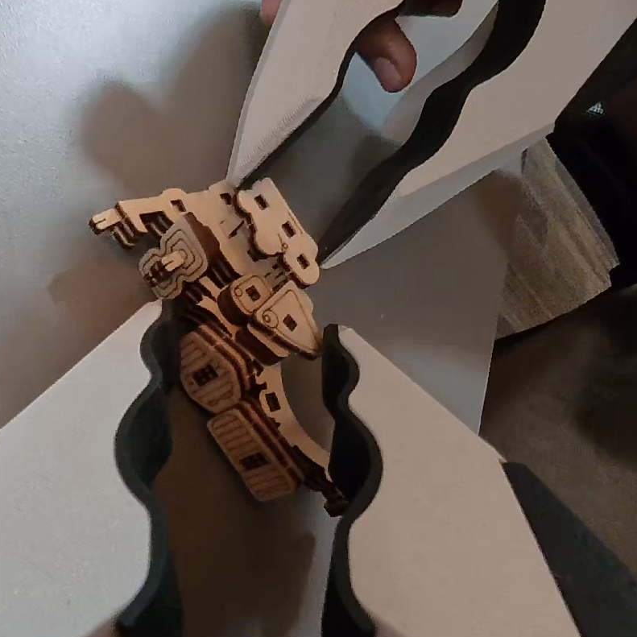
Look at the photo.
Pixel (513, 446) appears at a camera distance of 263 millimeters.
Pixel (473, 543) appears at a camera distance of 79 millimeters.
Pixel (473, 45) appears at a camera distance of 186 millimeters.
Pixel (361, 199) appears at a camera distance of 158 millimeters.
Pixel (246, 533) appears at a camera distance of 153 millimeters.
